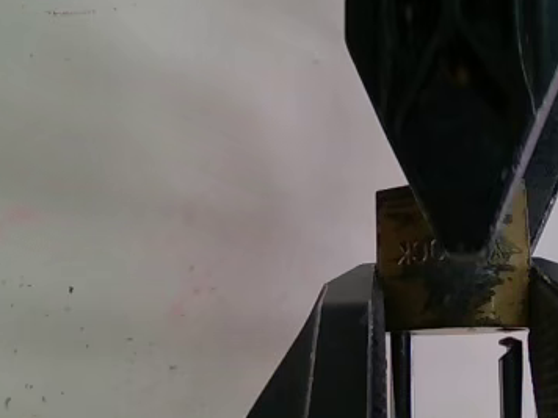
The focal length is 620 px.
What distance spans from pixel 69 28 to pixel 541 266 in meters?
0.15

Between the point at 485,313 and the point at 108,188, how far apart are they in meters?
0.12

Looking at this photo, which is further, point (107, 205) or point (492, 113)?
point (107, 205)

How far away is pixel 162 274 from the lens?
180 millimetres

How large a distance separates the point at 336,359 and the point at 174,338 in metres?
0.12

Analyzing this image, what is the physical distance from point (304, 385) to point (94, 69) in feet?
0.46

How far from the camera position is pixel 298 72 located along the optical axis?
0.23 metres

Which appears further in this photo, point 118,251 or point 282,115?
point 282,115

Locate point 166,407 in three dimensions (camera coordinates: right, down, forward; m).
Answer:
(-0.030, 0.054, 0.171)

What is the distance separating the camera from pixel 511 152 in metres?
0.07

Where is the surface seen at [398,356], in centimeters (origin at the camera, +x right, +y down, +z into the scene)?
(1.9, 2.3, 9.5)

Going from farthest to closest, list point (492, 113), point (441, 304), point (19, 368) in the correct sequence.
point (19, 368), point (441, 304), point (492, 113)

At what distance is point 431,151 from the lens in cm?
7.2

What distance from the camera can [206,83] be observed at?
206 millimetres

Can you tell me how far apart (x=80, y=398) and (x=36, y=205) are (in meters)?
0.05

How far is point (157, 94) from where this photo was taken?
194mm

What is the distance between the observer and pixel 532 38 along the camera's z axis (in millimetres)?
69

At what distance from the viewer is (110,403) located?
0.16 metres

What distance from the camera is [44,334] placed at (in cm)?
15.6

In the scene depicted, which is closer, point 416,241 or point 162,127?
point 416,241

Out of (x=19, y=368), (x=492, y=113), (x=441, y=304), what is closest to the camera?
(x=492, y=113)

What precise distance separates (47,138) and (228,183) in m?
0.06

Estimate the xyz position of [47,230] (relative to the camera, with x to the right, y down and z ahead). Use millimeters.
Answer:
(-57, 6, 163)
